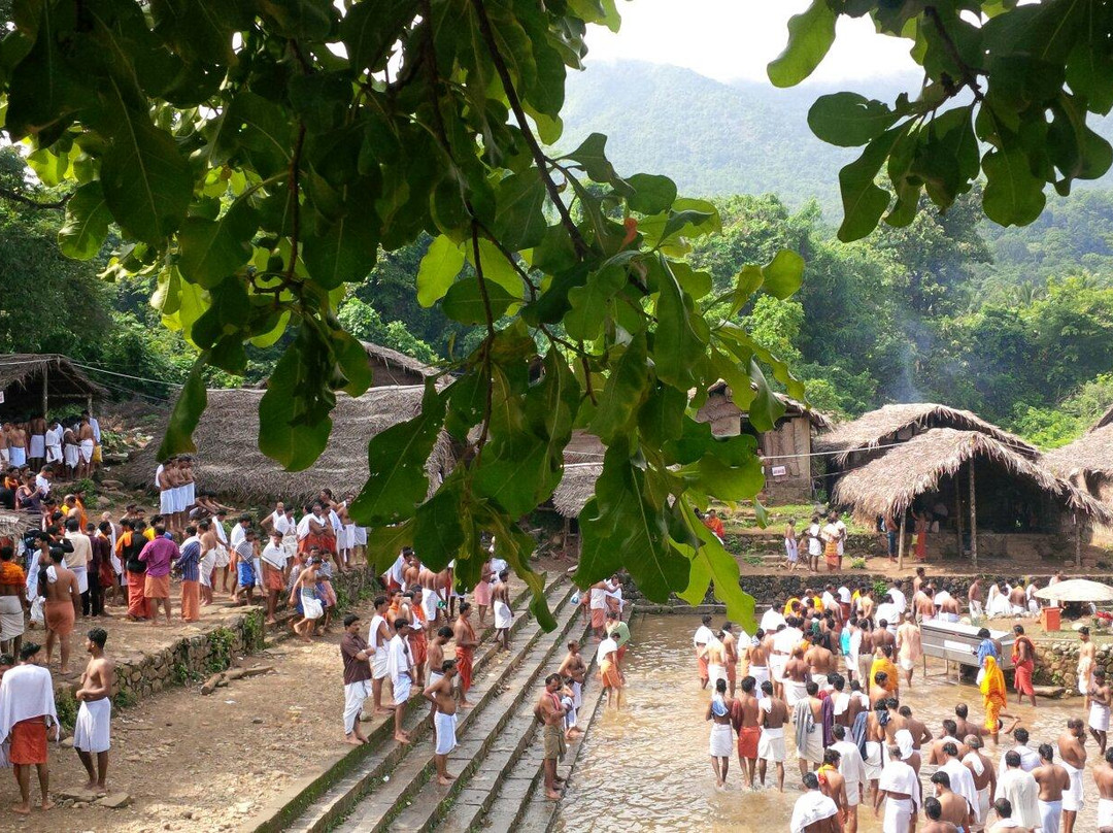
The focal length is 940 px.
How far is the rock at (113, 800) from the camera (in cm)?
643.0
